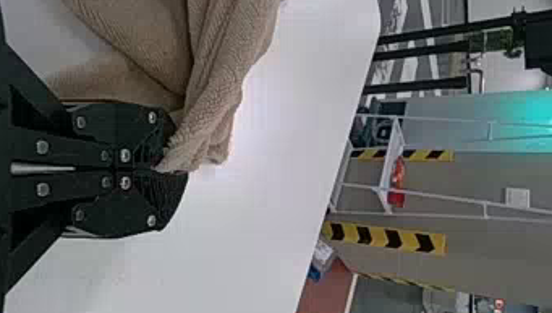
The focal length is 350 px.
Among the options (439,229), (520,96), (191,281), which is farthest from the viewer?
(520,96)

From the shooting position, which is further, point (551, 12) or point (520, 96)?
point (520, 96)

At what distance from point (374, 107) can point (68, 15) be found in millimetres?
2807

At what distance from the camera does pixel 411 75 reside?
4430 millimetres

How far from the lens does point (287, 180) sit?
0.469 metres

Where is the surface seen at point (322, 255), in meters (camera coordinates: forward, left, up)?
(2.110, -0.288, -0.602)

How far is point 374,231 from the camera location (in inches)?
86.59

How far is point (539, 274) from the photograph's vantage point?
1.804 m

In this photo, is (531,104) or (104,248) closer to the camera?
(104,248)

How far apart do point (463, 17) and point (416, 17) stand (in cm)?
521.1

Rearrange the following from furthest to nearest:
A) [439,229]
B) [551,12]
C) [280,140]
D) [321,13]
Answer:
[439,229]
[551,12]
[321,13]
[280,140]

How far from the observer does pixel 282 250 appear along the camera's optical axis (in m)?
0.458

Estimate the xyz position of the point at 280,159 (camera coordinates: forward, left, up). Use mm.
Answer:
(453, -7, -4)

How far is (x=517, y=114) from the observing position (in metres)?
2.245

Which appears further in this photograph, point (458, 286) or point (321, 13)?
point (458, 286)

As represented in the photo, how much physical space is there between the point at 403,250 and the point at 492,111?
118.6 centimetres

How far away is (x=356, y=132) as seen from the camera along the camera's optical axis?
2.774m

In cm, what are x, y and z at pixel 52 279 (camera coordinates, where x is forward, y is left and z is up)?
(23.2, 14.2, -7.9)

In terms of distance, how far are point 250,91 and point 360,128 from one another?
252.6cm

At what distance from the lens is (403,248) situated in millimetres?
2092

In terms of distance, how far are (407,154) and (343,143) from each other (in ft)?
6.545

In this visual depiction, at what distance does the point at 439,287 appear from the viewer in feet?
8.115

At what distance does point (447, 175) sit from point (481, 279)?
0.693m
